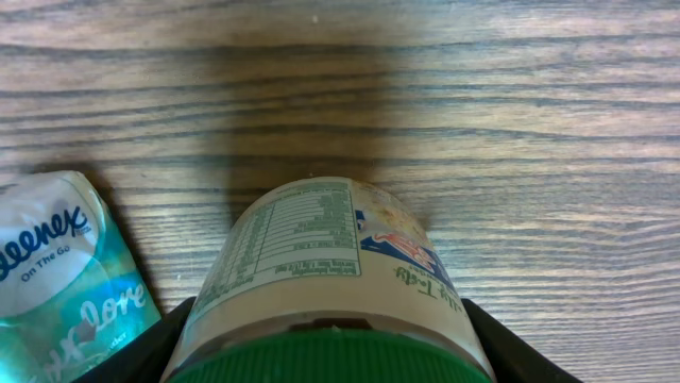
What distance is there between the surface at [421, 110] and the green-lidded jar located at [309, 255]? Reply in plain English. About 5.4cm apart.
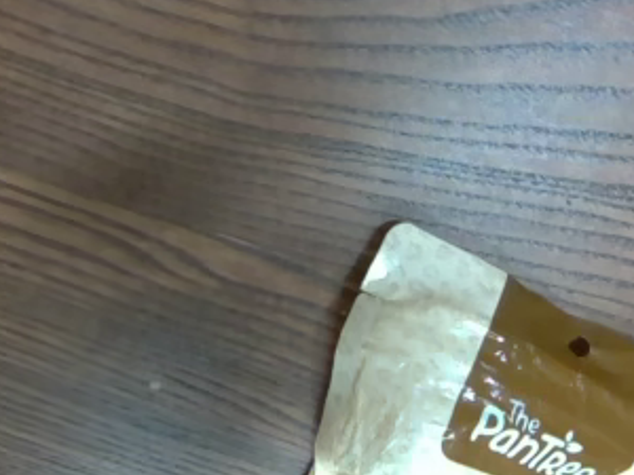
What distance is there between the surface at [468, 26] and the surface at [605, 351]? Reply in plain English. About 12.0cm apart.
